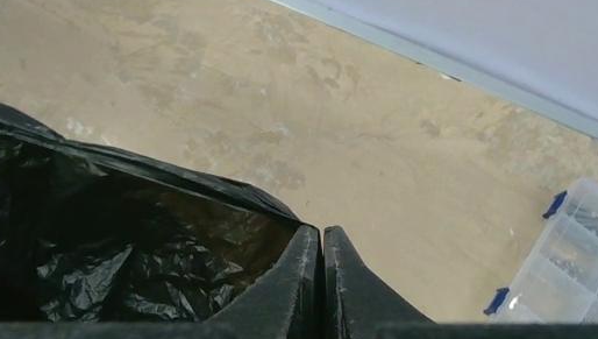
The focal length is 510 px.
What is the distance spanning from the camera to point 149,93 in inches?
21.18

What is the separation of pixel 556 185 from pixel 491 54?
0.163 meters

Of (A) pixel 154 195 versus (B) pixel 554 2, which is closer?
(A) pixel 154 195

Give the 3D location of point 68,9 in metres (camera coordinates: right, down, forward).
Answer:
(-0.252, -0.174, 0.568)

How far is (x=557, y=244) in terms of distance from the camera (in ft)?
1.524

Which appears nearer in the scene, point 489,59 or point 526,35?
point 526,35

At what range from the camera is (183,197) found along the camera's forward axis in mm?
191

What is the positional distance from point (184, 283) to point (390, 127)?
1.262 feet

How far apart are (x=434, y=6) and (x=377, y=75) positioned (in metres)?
0.095

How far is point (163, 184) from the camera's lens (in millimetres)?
191

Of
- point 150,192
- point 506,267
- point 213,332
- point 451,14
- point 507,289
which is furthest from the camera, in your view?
point 451,14

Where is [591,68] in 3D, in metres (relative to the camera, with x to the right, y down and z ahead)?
(0.311, -0.108, 0.520)

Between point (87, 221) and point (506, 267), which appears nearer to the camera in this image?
point (87, 221)

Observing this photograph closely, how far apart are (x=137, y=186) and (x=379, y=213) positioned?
0.347 meters

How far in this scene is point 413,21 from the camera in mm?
571

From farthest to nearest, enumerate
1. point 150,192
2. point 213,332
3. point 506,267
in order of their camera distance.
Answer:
point 506,267 → point 150,192 → point 213,332

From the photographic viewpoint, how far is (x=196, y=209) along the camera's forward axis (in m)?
0.191

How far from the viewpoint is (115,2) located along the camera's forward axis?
1.885 ft

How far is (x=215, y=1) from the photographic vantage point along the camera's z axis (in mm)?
583

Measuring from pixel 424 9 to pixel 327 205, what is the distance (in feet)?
0.795

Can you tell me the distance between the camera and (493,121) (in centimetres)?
55.0

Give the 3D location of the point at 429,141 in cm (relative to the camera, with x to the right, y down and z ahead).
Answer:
(14.1, -3.0, 53.7)

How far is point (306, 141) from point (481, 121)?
195 mm
